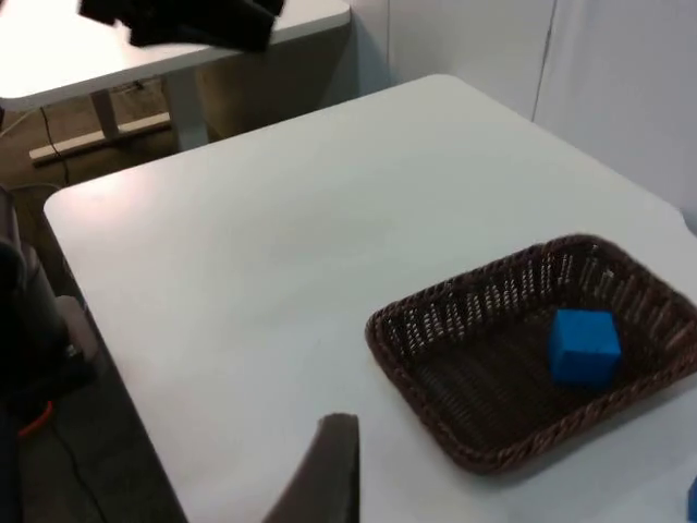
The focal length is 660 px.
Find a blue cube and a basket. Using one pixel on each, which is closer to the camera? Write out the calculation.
Blue cube: at (584, 343), depth ≈ 60.2 cm
Basket: at (461, 345), depth ≈ 67.5 cm
Comparison: 60.2 < 67.5
Answer: blue cube
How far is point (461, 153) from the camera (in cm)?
96.2
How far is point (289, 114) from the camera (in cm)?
166.7
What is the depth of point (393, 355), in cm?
59.8
